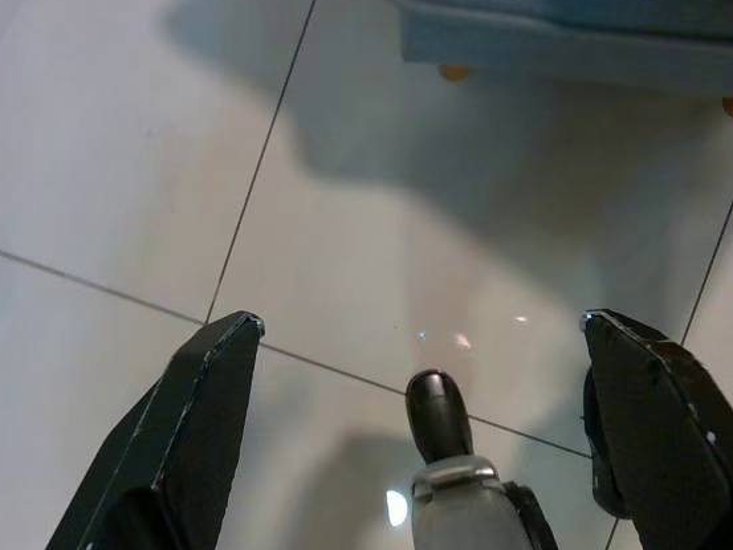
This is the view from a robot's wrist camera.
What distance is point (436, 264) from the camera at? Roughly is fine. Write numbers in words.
twenty-seven inches

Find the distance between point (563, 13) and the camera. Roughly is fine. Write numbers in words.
thirteen inches

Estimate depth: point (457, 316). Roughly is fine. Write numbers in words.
twenty-seven inches

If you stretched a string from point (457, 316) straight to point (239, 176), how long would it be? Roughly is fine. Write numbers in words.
thirteen inches

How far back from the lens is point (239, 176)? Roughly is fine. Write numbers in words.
twenty-eight inches

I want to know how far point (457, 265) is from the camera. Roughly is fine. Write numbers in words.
twenty-seven inches

